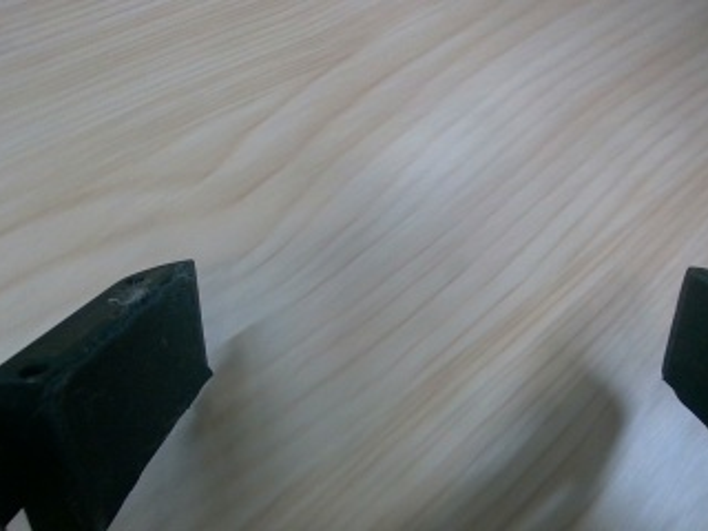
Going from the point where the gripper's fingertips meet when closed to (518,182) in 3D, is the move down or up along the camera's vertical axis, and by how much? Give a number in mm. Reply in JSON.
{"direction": "up", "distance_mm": 29}

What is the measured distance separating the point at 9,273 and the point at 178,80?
6.5 cm

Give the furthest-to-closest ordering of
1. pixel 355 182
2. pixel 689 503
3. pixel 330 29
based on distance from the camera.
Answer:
pixel 330 29 → pixel 355 182 → pixel 689 503

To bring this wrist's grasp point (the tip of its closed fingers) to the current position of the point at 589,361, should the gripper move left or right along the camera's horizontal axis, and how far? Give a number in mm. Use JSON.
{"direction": "right", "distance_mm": 35}

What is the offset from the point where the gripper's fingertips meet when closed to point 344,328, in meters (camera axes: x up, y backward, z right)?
(-0.007, 0.005, -0.020)

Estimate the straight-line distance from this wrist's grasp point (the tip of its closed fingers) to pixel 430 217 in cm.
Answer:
2.1

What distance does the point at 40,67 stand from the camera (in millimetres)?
141

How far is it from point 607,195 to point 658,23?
75 mm

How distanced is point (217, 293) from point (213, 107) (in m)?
0.055

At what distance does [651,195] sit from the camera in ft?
0.400

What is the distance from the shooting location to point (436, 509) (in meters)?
0.093

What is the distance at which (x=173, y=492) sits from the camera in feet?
0.310

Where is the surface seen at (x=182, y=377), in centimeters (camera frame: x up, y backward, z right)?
(-1.8, -8.1, -2.8)

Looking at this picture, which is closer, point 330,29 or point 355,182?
point 355,182

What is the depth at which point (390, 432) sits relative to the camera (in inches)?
3.88

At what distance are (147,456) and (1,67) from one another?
12.7cm

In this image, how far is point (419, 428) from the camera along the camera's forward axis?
9.9cm

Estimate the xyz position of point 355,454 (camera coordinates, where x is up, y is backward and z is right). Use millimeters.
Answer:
(-38, -97, 0)

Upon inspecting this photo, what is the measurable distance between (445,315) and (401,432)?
0.028 metres

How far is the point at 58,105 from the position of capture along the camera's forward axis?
135 mm

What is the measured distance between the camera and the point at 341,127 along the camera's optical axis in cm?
13.1

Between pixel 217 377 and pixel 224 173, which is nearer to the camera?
pixel 217 377

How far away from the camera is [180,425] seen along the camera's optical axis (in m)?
0.100

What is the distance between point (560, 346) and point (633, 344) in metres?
0.017

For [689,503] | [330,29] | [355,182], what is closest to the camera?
[689,503]

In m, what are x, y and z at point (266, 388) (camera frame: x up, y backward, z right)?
(-0.026, -0.103, -0.018)
